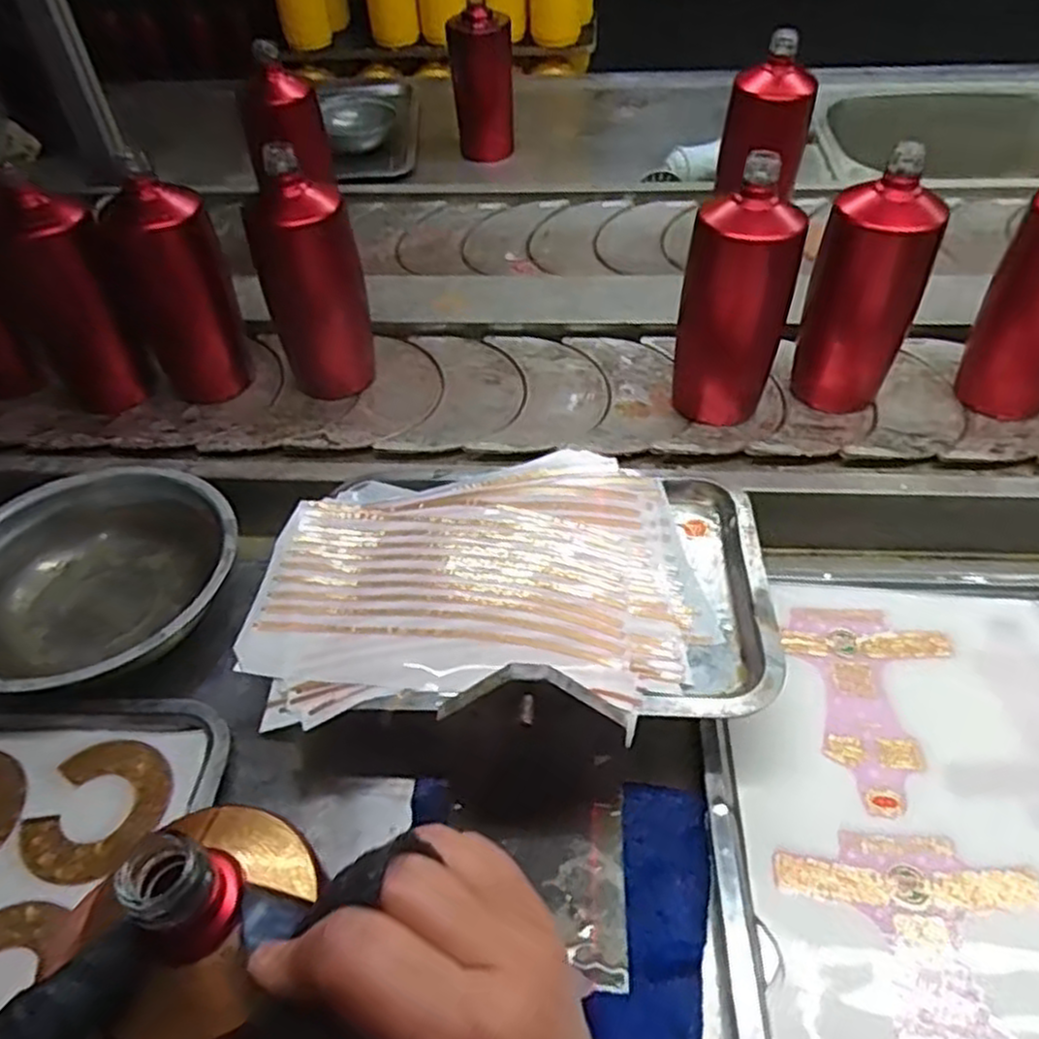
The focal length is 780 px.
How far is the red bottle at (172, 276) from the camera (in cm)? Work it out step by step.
Edge pixels: (127, 150), (227, 401)
True size ≈ 22.4 cm
Size in the image = sqrt((227 - 127)^2 + (401 - 150)^2) = 270 px
Depth = focal length * true size / size in the image = 780 * 22.4 / 270 = 64.7 cm
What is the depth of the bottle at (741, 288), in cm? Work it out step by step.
Edge pixels: (768, 150), (707, 425)
True size ≈ 22.0 cm
Size in the image = sqrt((768 - 707)^2 + (425 - 150)^2) = 282 px
Depth = focal length * true size / size in the image = 780 * 22.0 / 282 = 60.9 cm
